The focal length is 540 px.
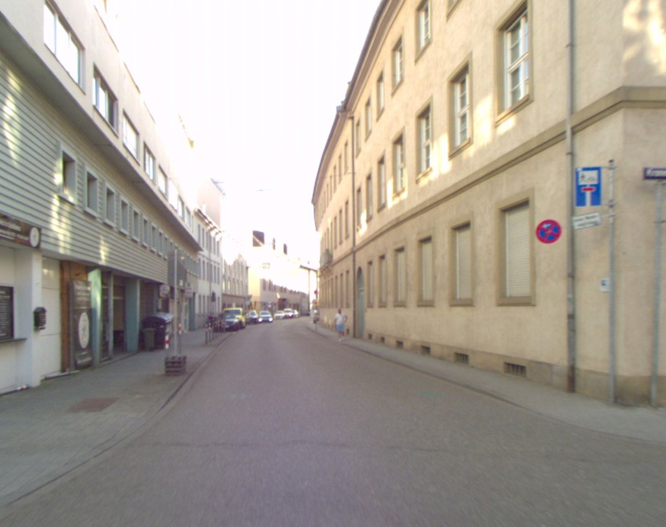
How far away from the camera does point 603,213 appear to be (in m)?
9.19

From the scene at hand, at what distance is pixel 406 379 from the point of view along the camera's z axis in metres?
13.7

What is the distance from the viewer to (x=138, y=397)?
32.8 feet

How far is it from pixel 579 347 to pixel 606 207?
8.08 feet

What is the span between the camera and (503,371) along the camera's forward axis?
12.8 m

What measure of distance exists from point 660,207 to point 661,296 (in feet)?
4.37

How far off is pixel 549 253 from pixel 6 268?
10220mm

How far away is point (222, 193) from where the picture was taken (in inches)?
2334

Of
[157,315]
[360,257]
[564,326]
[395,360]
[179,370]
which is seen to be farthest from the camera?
[360,257]

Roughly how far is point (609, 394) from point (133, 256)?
52.0ft

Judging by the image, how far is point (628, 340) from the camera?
9062 mm

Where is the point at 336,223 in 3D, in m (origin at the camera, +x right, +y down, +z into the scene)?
(-0.08, -2.77, 39.91)

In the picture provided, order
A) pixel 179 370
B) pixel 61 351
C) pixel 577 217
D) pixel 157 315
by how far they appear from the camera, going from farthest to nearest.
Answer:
pixel 157 315, pixel 61 351, pixel 179 370, pixel 577 217

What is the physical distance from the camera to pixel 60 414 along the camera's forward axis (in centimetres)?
834

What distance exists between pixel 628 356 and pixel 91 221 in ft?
41.6

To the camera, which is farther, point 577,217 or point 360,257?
point 360,257

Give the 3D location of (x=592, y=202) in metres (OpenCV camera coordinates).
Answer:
(3.96, -0.90, 9.20)

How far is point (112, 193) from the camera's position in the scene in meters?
16.3

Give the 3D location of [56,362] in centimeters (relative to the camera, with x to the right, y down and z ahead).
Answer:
(-713, 254, 1298)

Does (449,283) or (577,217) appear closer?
(577,217)

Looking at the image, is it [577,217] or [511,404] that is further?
[511,404]

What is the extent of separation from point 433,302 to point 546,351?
20.9ft

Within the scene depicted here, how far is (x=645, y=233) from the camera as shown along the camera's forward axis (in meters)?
9.21
